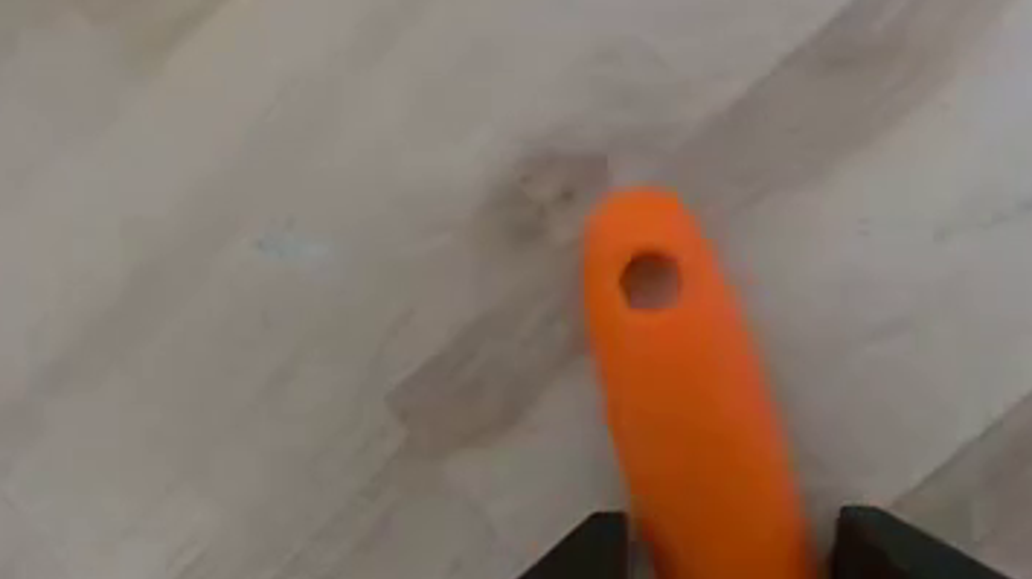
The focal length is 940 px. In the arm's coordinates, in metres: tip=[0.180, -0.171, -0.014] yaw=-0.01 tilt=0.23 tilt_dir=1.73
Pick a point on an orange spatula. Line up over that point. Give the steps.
Orange spatula: pixel (704, 513)
Spot straight below the gripper: (725, 540)
Offset right in the image ≈ -0.003 m
Offset up in the image ≈ 0.004 m
Image right, in the arm's axes = (cos(yaw), sin(yaw)) = (cos(-0.01), sin(-0.01)) = (1.000, -0.010)
Image up, in the arm's axes = (-sin(yaw), cos(yaw)) = (0.010, 1.000)
Move = offset right · image right + offset up · image up = -0.003 · (1.000, -0.010) + 0.004 · (0.010, 1.000) = (-0.003, 0.004) m
Target = tip + move = (0.180, -0.171) + (-0.003, 0.004) = (0.177, -0.167) m
Distance to move = √((-0.003)² + 0.004²) = 0.005 m
Lined up before the move (within 0.02 m)? 0.005 < 0.02, so yes
